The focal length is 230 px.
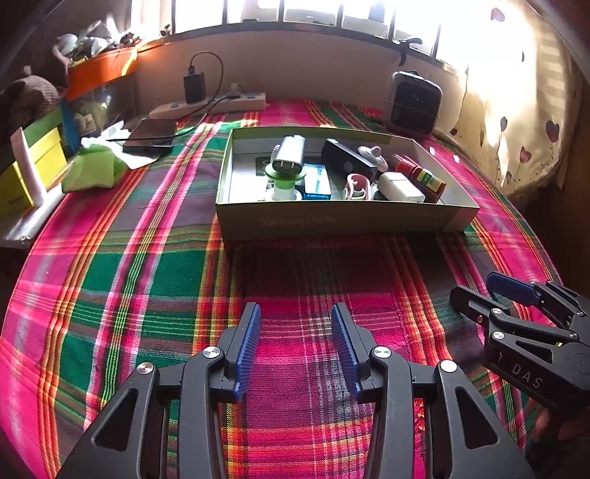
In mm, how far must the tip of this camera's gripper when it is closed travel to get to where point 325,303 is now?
20

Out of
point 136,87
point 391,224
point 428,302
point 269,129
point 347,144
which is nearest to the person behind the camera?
point 428,302

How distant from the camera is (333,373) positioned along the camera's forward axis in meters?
0.108

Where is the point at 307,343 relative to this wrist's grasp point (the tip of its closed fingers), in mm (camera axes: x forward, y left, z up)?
(-11, -8, -17)

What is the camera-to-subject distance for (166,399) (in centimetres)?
6.0

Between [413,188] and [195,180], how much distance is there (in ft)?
0.727

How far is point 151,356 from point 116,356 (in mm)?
28

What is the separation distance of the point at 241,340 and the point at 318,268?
8.1 centimetres

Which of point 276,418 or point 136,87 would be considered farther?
point 136,87

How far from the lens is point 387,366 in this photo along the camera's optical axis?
68 mm

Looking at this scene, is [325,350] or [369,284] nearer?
[325,350]

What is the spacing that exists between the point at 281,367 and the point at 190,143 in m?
0.306

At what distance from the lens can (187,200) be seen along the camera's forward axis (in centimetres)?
19.2

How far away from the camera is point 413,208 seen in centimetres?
15.7

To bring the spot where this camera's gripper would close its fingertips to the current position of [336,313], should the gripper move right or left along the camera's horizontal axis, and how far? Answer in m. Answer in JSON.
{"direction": "right", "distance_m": 0.021}

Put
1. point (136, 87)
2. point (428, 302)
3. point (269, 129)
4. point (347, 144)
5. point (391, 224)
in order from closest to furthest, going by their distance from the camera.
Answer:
point (428, 302), point (391, 224), point (269, 129), point (347, 144), point (136, 87)

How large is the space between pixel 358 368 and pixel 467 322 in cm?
12.3

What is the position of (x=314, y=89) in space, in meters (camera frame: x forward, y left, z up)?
(0.469, -0.050, 0.406)

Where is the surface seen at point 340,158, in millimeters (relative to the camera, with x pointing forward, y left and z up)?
(222, -48, 97)

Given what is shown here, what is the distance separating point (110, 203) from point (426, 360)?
0.318 m

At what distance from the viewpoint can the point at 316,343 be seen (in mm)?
119

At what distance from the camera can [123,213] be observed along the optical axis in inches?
6.97

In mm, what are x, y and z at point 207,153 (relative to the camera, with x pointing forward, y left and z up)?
(245, 106, 118)

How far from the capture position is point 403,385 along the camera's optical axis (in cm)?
5.8

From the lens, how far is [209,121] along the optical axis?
1.131 feet

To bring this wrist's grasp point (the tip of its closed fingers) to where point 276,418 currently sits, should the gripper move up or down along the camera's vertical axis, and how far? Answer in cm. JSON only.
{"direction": "down", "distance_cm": 4.9}

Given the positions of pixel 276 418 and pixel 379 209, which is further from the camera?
pixel 379 209
